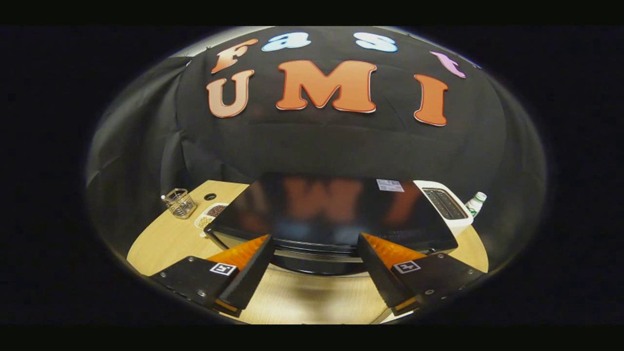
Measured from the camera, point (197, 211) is 50.3 centimetres away.
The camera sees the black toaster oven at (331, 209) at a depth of 25.0 centimetres.
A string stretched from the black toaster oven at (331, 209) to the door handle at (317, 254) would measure 9.5 centimetres.
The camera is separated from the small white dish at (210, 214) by 48.7 centimetres.
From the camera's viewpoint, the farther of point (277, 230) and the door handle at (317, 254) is point (277, 230).
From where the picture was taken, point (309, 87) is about 45.6 centimetres away.
